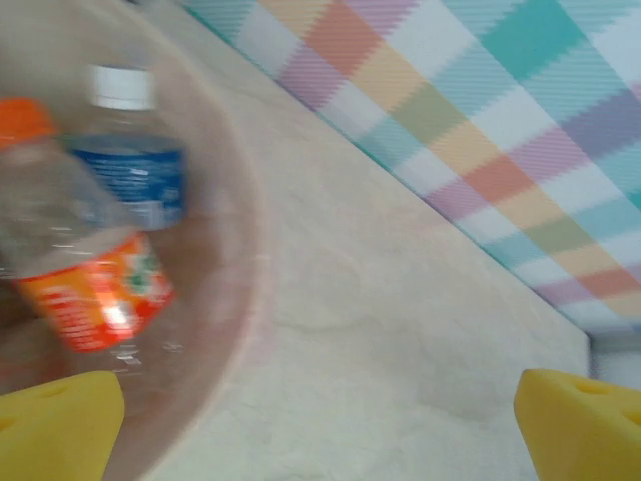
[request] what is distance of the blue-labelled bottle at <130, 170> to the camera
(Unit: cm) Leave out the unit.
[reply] 21.4
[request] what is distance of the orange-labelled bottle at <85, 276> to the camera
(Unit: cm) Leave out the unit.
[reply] 17.2
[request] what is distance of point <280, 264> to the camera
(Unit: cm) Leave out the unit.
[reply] 54.8
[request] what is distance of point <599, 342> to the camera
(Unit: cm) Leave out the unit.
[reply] 93.0
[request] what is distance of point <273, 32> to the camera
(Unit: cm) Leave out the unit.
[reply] 59.5
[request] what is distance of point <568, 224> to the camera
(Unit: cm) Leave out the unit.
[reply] 69.8
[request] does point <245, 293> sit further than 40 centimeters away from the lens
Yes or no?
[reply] no
